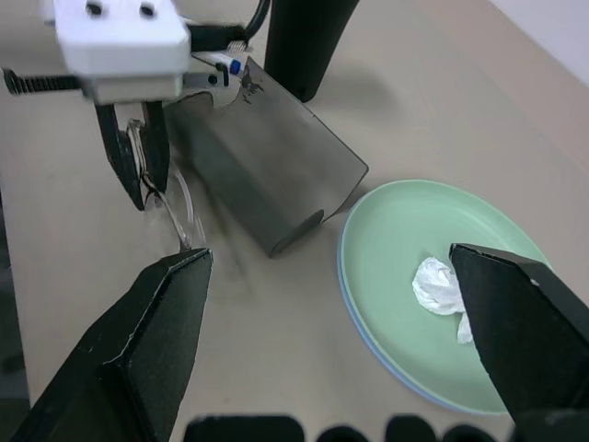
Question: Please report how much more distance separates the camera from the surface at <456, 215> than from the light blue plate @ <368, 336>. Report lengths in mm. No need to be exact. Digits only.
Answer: 81

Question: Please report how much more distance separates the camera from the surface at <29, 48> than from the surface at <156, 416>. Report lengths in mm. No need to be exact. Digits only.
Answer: 158

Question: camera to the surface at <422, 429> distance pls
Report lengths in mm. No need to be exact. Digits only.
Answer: 66

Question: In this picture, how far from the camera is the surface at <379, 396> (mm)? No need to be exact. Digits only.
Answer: 207

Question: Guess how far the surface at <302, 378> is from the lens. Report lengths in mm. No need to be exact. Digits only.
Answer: 203

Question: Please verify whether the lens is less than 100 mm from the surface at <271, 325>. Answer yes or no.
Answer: no

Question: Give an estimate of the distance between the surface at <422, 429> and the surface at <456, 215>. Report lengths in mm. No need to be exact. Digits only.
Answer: 255

